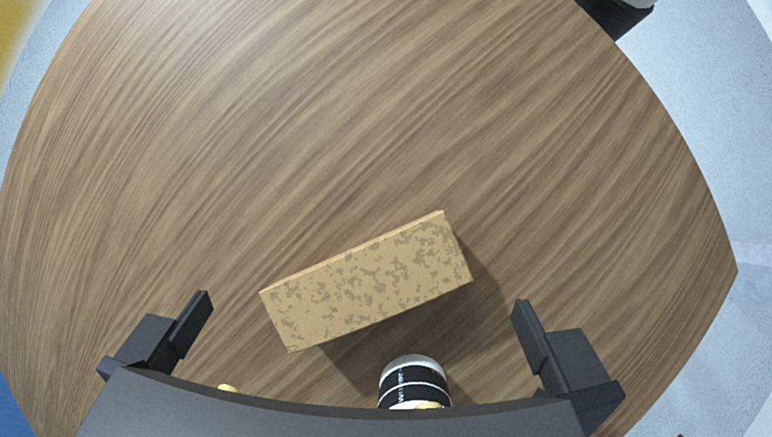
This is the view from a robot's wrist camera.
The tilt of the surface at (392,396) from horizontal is 90°.
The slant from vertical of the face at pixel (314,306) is 90°.
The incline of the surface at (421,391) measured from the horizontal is 90°.
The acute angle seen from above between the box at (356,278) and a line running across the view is 24°.
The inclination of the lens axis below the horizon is 87°.
